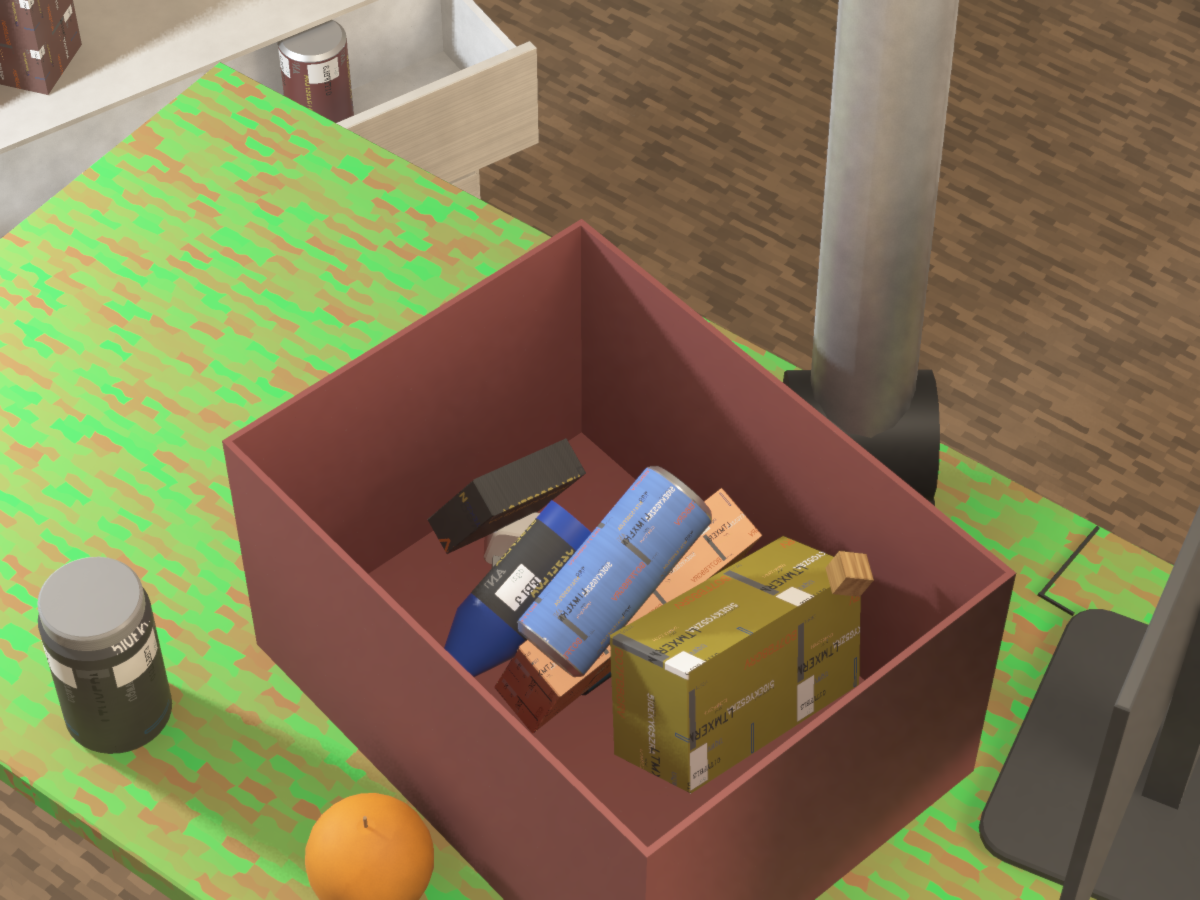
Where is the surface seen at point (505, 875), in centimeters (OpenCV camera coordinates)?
(-6.0, 27.0, 160.4)

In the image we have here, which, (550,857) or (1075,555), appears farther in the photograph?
(1075,555)

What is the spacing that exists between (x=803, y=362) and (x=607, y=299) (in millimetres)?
1327

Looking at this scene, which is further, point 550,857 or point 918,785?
point 918,785

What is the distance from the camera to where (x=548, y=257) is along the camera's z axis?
1711 mm

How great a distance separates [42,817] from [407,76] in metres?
0.86

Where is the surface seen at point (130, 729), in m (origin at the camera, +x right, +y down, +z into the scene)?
(-0.312, 0.185, 1.678)

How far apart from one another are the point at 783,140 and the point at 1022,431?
55.9 cm

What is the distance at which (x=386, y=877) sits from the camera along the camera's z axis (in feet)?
5.15

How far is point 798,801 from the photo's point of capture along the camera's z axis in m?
1.51

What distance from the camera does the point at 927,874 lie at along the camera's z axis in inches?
64.76

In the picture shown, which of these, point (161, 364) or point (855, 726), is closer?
point (855, 726)

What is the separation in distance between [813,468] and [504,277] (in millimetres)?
244

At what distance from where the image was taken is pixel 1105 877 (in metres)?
1.63

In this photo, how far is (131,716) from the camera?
5.475 feet

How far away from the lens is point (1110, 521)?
289.1 centimetres

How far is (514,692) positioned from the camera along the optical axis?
5.429 feet
